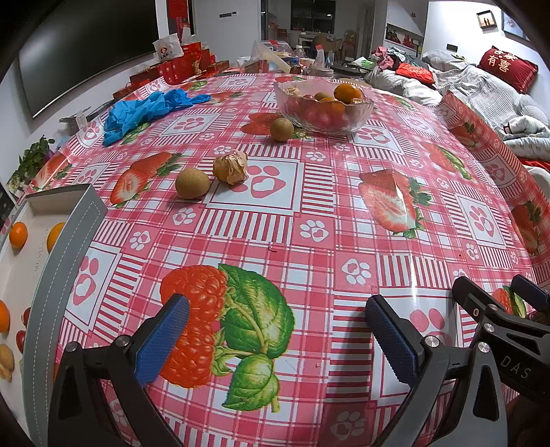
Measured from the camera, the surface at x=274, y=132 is 8.2 in away.
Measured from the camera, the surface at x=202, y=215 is 6.1 in away.
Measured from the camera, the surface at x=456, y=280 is 4.4 in away.
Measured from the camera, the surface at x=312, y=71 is 19.7 in away.
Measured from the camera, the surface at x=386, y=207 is 6.3 in away.
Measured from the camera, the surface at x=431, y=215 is 6.2 in away.
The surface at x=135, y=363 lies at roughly 2.1 in from the camera.
